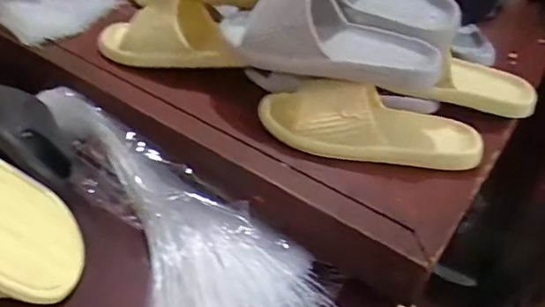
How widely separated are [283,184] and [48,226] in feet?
0.757

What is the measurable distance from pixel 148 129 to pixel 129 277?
0.563 feet

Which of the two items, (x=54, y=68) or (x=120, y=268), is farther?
(x=54, y=68)

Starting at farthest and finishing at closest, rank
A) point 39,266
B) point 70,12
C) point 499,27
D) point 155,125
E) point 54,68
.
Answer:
point 499,27 → point 70,12 → point 54,68 → point 155,125 → point 39,266

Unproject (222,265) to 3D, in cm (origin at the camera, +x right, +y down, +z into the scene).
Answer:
(-4.8, 10.8, 47.7)

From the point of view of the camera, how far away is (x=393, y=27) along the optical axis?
1.931ft

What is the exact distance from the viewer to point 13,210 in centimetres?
45.0

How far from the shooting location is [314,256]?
524 mm

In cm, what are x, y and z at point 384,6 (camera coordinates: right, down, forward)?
(13.4, -17.6, 59.4)

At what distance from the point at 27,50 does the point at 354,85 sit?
17.05 inches

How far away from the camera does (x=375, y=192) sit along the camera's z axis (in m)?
0.516

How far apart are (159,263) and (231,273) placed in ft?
0.251

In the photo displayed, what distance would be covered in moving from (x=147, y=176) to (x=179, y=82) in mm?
139

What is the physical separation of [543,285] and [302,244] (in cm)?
108.4

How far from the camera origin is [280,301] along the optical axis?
0.470 meters

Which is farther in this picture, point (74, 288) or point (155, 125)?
point (155, 125)

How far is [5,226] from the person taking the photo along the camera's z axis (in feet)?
1.442

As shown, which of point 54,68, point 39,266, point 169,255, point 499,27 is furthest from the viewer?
point 499,27

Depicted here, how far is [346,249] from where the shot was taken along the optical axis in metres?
0.493

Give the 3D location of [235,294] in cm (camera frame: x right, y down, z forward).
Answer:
(-3.4, 13.1, 46.2)

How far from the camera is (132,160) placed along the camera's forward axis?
0.576m

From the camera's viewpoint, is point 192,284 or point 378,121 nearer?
point 192,284

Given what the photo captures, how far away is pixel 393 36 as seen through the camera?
1.886 feet
